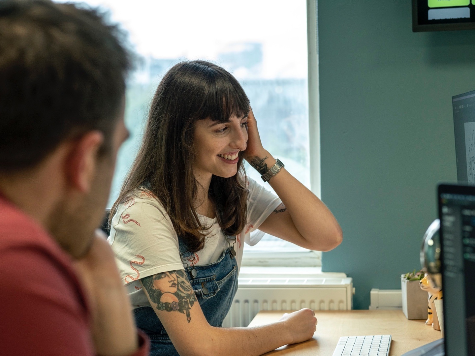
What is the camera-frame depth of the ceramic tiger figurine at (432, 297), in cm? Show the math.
Edge pixels: (427, 273), (435, 329)
Actual size parallel to the image plane ≈ 16.0 cm
Size in the image = sqrt((435 - 427)^2 + (329 - 273)^2) = 57 px
Focal length ≈ 530 px
Distance = focal length * actual size / size in the image = 530 * 16.0 / 57 = 148.8 cm
